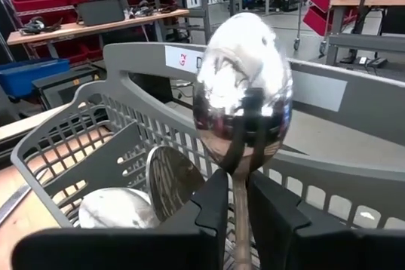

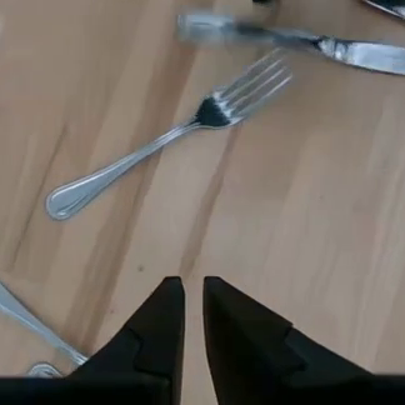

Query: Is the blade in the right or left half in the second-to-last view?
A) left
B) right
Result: A) left
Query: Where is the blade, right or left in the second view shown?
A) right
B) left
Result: A) right
